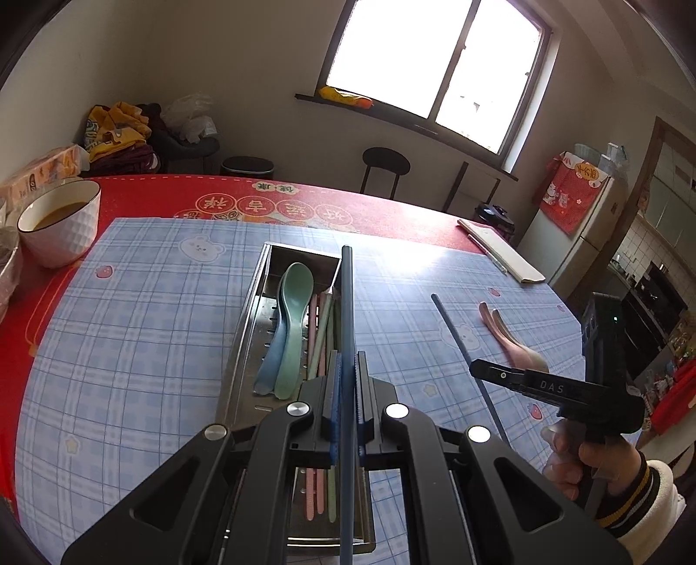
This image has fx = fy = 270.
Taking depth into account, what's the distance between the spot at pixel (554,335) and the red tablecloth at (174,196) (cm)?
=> 76.5
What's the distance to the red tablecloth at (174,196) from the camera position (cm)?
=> 39.2
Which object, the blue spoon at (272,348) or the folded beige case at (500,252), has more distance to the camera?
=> folded beige case
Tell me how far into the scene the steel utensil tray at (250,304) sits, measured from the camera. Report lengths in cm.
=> 21.4
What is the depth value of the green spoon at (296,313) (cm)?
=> 25.2
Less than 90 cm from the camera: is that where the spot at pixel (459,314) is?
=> Yes
